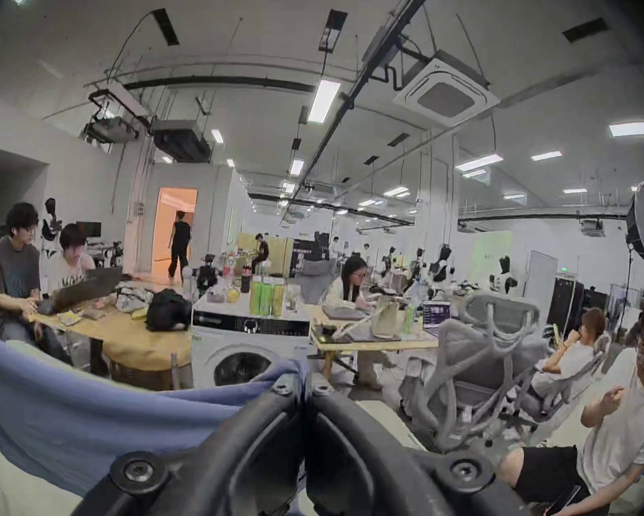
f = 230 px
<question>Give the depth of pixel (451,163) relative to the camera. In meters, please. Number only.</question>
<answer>5.82</answer>
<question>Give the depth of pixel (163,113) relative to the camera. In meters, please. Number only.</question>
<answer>4.25</answer>
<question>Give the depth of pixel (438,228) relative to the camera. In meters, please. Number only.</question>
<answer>5.87</answer>
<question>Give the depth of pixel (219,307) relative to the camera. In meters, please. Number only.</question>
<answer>1.05</answer>
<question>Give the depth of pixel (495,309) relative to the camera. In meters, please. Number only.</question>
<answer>0.72</answer>
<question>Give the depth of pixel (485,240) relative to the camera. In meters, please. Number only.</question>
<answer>4.19</answer>
